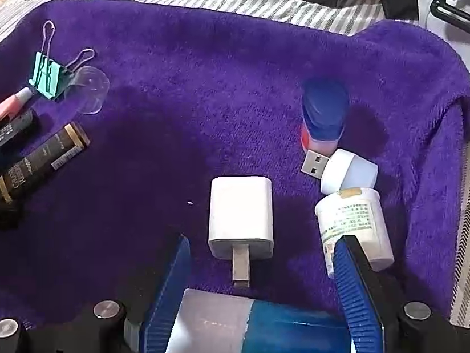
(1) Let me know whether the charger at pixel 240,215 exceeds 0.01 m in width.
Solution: Yep
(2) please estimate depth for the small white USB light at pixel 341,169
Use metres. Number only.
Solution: 0.153
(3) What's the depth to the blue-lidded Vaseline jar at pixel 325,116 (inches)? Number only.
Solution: 6.2
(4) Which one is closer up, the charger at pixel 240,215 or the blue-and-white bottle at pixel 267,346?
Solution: blue-and-white bottle
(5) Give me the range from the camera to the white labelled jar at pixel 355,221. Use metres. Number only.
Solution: 0.134
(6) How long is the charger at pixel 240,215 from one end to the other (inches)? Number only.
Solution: 1.8
